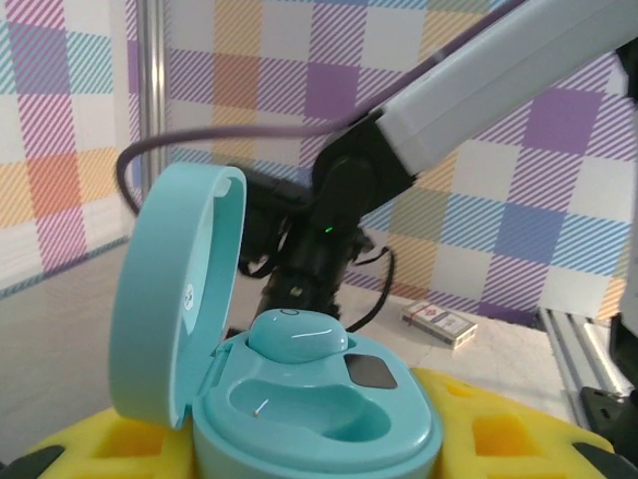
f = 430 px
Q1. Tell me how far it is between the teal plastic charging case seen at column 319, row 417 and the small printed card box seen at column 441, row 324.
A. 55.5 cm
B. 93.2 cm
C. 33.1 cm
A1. A. 55.5 cm

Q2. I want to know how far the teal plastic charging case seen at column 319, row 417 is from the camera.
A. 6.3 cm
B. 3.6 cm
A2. A. 6.3 cm

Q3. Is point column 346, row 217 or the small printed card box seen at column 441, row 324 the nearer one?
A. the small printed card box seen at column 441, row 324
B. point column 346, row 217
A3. B. point column 346, row 217

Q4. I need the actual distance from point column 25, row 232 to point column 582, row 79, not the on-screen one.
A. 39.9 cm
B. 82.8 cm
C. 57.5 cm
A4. B. 82.8 cm

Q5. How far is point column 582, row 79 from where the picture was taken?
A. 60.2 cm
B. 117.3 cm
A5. A. 60.2 cm

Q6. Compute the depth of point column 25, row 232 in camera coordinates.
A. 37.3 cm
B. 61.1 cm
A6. B. 61.1 cm

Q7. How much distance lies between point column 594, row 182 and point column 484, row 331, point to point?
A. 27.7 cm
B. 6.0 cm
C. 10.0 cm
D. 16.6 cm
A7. A. 27.7 cm

